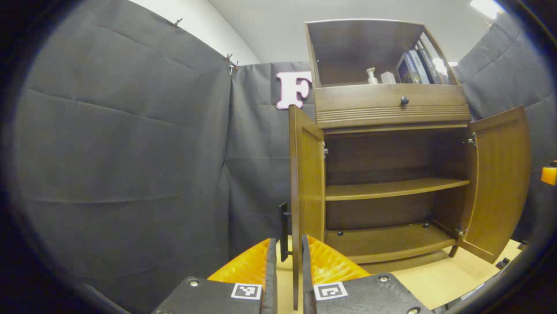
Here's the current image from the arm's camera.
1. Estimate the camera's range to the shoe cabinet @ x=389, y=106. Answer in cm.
Depth: 55.4 centimeters.
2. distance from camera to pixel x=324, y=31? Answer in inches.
Somewhere near 31.0 inches.
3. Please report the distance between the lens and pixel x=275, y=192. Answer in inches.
51.9 inches or so.
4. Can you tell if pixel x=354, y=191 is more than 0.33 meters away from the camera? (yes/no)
yes
